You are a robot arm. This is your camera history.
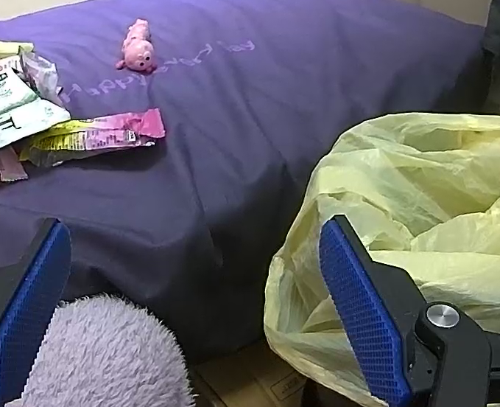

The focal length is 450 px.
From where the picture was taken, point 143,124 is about 37.7 cm away.
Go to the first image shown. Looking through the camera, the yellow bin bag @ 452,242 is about 23.7 cm away.
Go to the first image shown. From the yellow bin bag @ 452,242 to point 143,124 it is 26.4 cm.
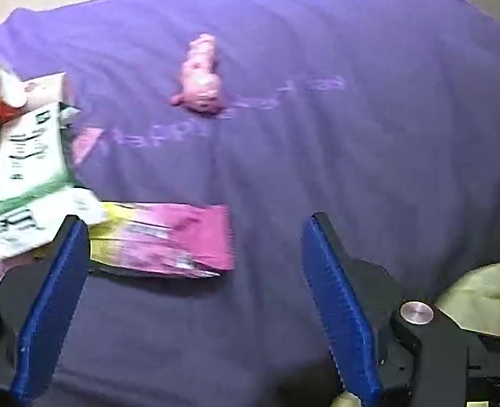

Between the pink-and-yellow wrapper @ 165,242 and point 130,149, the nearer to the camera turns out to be the pink-and-yellow wrapper @ 165,242.
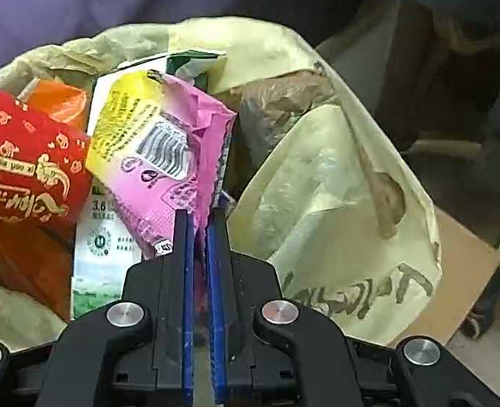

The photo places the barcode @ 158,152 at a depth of 15.1 cm.
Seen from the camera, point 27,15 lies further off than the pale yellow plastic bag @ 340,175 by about 17.8 cm.
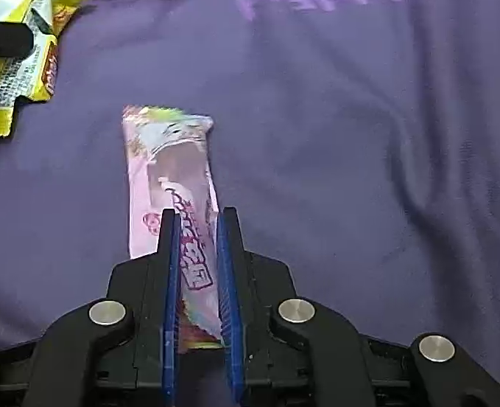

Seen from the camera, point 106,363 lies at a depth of 7.1 cm.
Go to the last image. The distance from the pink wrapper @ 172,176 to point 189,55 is 8.0 cm.
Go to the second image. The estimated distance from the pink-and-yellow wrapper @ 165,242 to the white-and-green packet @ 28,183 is 9.8 cm.
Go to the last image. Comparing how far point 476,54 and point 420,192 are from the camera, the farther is point 476,54.
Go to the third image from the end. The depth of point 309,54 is 50.5 cm.
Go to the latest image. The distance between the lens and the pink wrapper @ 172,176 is 16.4 cm.
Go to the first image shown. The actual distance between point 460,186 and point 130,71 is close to 39.0 cm.
